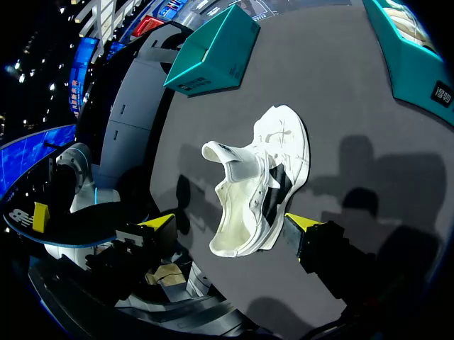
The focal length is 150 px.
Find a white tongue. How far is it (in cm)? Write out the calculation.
Location: (240, 163)
Edges: (214, 141), (250, 177)
Size in pixels = √((250 - 214)² + (177 - 141)²) = 51 px
Real size ≈ 6.2 cm
Depth = focal length · real size / size in pixels = 150 · 6.2 / 51 = 18.2 cm
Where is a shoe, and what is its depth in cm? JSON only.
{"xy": [267, 170], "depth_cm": 20.2}
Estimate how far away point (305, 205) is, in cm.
23.9
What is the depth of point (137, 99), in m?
1.975
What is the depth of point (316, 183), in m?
0.231
